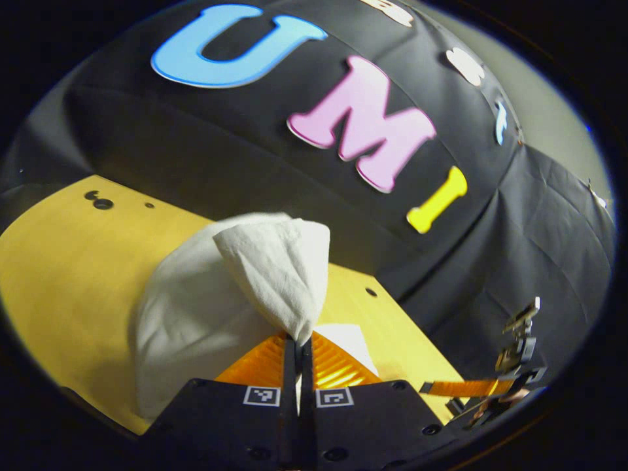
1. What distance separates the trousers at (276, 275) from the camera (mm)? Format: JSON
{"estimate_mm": 118}
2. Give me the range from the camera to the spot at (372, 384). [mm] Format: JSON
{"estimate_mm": 61}
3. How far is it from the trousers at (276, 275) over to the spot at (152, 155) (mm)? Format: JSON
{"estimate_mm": 495}
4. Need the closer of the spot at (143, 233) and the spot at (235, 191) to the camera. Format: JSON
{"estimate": "spot at (143, 233)"}
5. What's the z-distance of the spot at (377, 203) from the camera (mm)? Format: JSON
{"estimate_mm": 604}
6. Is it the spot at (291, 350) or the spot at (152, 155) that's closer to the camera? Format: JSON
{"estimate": "spot at (291, 350)"}
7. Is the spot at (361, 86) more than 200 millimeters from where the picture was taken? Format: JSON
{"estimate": true}
